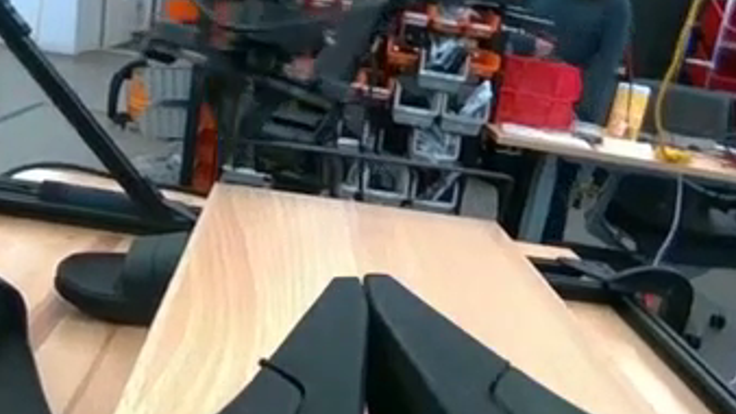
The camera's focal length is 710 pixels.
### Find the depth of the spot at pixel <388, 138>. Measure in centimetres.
217.4 centimetres

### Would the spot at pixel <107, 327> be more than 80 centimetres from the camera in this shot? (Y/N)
N

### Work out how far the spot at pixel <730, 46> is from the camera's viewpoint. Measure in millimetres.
3754 millimetres

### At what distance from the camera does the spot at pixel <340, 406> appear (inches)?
2.6 inches

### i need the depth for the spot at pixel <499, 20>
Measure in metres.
2.135 metres

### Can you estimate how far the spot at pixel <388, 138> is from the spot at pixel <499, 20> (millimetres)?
483 millimetres

